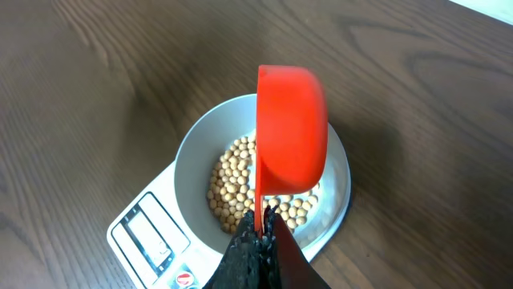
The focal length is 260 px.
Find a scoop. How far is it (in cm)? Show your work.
Location: (291, 101)
Edges: (256, 149), (326, 150)
Size in the image = √((326 − 256)² + (150 − 149)²) = 70 px
Actual size ≈ 2.8 cm
Distance = focal length × actual size / size in the image = 260 × 2.8 / 70 = 10.4 cm
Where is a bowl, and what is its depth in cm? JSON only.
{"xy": [227, 124], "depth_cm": 21.4}
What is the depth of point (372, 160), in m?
0.252
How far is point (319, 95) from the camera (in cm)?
10.7
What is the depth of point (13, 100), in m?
0.356
